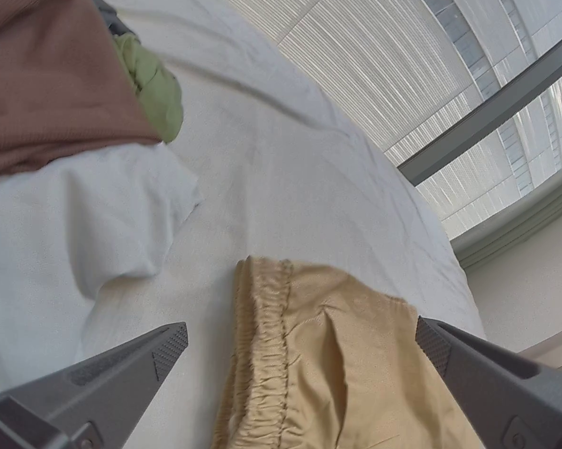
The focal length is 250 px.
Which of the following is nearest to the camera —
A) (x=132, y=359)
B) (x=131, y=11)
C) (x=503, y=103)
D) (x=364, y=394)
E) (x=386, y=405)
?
(x=132, y=359)

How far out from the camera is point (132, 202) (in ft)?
0.440

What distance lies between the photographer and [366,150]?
82.8 cm

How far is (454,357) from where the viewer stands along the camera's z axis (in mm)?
65

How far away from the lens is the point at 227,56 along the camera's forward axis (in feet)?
1.380

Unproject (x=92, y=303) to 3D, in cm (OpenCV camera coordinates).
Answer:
(-10.3, 4.5, 11.4)

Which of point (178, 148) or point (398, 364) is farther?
point (398, 364)

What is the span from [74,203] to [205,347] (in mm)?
122

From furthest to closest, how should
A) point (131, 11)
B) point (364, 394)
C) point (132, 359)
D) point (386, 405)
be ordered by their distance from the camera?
point (131, 11)
point (386, 405)
point (364, 394)
point (132, 359)

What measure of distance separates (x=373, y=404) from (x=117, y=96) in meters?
0.323

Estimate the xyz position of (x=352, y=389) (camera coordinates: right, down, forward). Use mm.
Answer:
(53, 129, 167)

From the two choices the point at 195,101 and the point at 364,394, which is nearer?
the point at 364,394

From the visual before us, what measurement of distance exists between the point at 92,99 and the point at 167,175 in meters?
0.077

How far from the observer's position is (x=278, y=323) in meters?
0.166

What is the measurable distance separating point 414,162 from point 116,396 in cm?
156.1

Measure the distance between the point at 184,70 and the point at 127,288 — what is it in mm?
306

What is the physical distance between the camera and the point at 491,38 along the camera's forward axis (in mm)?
792

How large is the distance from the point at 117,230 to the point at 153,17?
0.419 meters

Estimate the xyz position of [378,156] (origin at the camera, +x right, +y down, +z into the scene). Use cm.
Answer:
(40.5, -28.0, 94.3)

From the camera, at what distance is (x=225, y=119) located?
313mm

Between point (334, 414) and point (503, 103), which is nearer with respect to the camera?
point (334, 414)

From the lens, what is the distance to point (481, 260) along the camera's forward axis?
155.7 centimetres

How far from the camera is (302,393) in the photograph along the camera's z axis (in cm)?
14.9
